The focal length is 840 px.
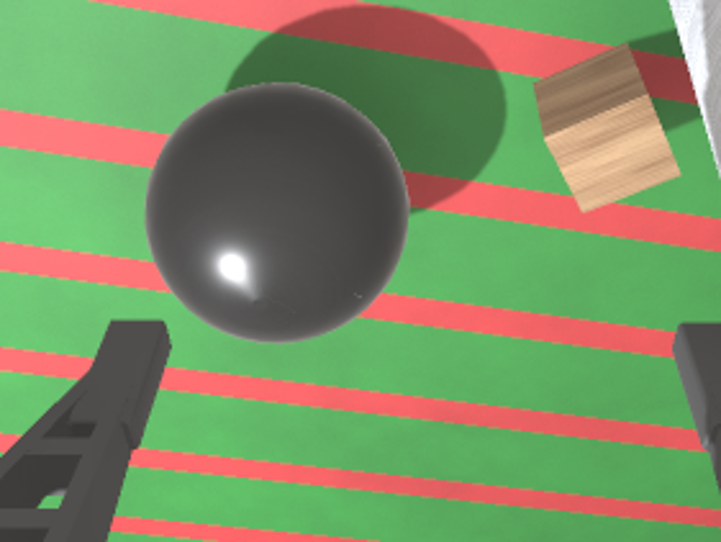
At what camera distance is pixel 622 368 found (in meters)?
0.32

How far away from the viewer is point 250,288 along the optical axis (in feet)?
0.67

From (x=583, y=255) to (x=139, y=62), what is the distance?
0.16 m

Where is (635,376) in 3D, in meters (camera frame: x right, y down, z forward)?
(0.109, 0.041, 0.324)

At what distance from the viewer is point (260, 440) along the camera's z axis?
36.4cm

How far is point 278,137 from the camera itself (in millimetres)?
202

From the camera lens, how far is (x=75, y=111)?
0.26 meters

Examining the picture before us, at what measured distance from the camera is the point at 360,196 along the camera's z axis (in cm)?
20.6

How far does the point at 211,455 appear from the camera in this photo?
373 mm

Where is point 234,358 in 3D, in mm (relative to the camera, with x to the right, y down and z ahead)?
(-47, 33, 330)

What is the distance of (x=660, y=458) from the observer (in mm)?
359
